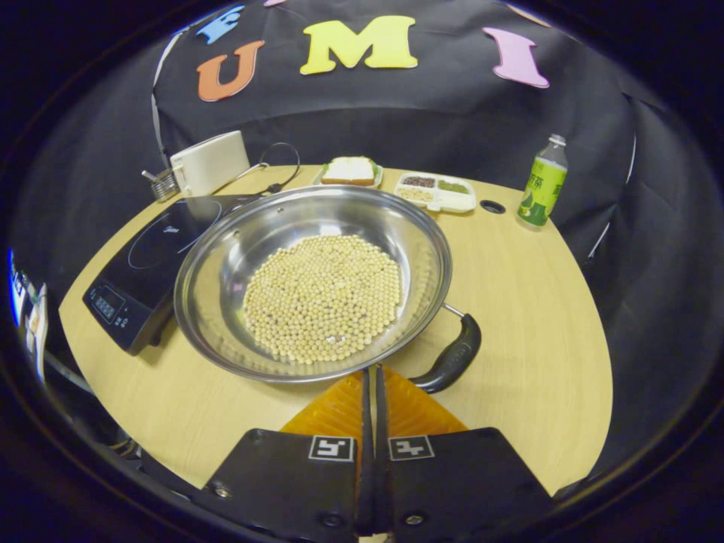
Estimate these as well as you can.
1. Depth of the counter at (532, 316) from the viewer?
23.5 cm
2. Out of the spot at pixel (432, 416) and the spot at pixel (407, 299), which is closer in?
The spot at pixel (432, 416)
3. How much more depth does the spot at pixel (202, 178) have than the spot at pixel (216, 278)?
23.5 cm
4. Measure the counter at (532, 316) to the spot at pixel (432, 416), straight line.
22.9 cm
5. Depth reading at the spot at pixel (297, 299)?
25.3 cm
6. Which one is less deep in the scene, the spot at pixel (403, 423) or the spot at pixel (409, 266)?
The spot at pixel (403, 423)
